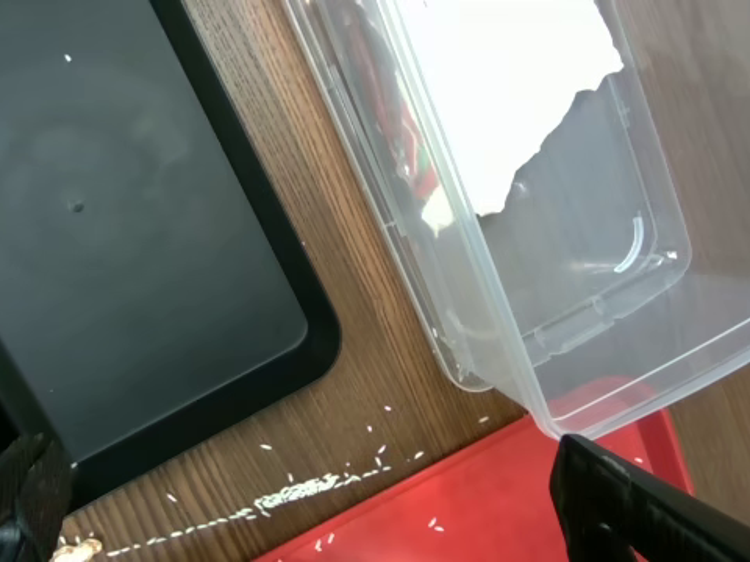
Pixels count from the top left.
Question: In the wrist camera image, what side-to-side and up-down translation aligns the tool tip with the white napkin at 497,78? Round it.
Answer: 11 centimeters to the right / 5 centimeters up

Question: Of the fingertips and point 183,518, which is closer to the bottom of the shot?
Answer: point 183,518

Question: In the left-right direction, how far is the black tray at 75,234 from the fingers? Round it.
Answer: 12 centimeters to the left

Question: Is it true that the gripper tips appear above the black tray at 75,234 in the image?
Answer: no

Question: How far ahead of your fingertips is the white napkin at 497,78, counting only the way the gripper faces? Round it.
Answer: 23 centimeters

